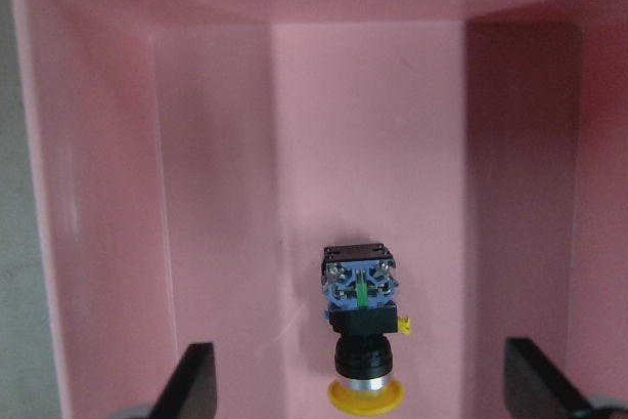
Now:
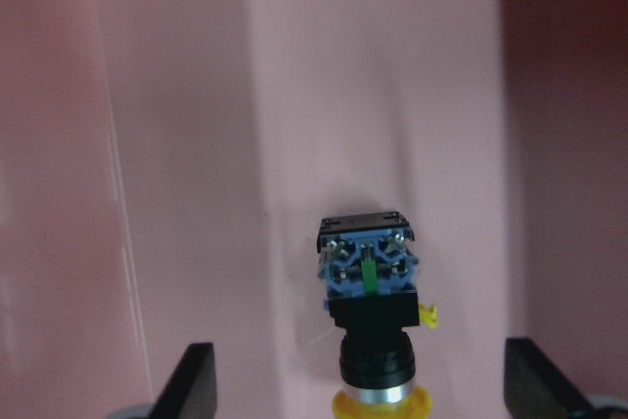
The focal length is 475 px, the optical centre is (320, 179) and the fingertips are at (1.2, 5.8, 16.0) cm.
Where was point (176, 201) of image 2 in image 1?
[210, 229]
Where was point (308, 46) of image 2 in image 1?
[318, 116]
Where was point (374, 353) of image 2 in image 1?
[363, 353]
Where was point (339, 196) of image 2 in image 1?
[338, 229]
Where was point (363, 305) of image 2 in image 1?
[356, 316]
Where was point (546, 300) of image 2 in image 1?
[492, 314]
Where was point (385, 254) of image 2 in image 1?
[373, 278]
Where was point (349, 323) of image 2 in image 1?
[344, 329]
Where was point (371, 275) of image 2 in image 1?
[363, 293]
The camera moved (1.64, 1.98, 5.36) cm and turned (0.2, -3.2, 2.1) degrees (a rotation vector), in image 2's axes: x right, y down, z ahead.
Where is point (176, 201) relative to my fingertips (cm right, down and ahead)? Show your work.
In image 1: (210, 229)
Lens distortion: small
Without the rotation = (210, 229) rotated by (-0.2, 3.2, -2.1) degrees = (239, 234)
Parallax in x = 239 - 176 = 63 px
Pixels from centre = 239 - 320 = -81 px
Depth = (focal length * move right - pixels from centre * move ahead) / parallax = (475 * 1.64 - (-81) * 5.36) / 63 = (779 - (-434.16)) / 63 = 1213.16 / 63 = 19.3 cm
Right of the camera = (x - centre x) * depth / focal length = (176 - 320) * 19.3 / 475 = -5.9 cm
Down from the camera = (y - centre y) * depth / focal length = (201 - 179) * 19.3 / 475 = 0.9 cm
From the fingertips = (right, down, depth) - fingertips = (-5.9, 0.9, 19.3) - (1.2, 5.8, 16.0) = (-7.1, -4.9, 3.3) cm
Is that point where the fingertips would close? no
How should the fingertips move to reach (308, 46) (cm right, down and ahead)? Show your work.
In image 1: (318, 116)
Lens distortion: small
Without the rotation = (318, 116) rotated by (-0.2, 3.2, -2.1) degrees = (342, 117)
Parallax in y = 117 - 46 = 71 px
Pixels from centre = 117 - 179 = -62 px
Depth = (focal length * move down - pixels from centre * move ahead) / parallax = (475 * 1.98 - (-62) * 5.36) / 71 = (940.5 - (-332.32)) / 71 = 1272.82 / 71 = 17.9 cm
Right of the camera = (x - centre x) * depth / focal length = (308 - 320) * 17.9 / 475 = -0.5 cm
Down from the camera = (y - centre y) * depth / focal length = (46 - 179) * 17.9 / 475 = -5.0 cm
From the fingertips = (right, down, depth) - fingertips = (-0.5, -5.0, 17.9) - (1.2, 5.8, 16.0) = (-1.7, -10.8, 1.9) cm
Is that point where the fingertips would close? no
